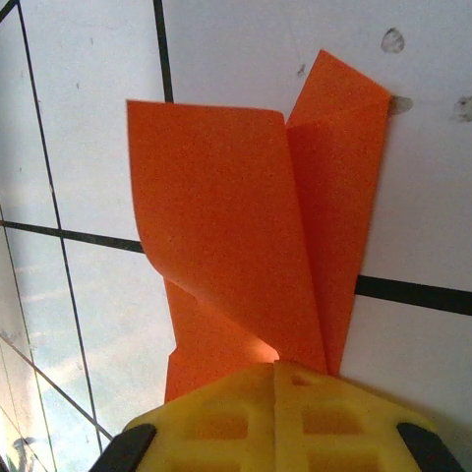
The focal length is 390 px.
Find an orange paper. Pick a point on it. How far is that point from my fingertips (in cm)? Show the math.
Where the fingertips would meet: at (273, 383), depth ≈ 9.3 cm
Orange paper: at (253, 206), depth ≈ 7.3 cm
Ahead = object depth − fingertip depth = 7.3 − 9.3 = -2.0 cm
Right of the fingertips ≈ -0.4 cm
Down from the fingertips ≈ -4.1 cm
Total distance = √(ahead² + right² + down²) = √((-2.0)² + (-0.4)² + (-4.1)²) = 4.6 cm
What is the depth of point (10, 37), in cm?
17.4
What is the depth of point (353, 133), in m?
0.066
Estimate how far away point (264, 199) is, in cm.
7.3
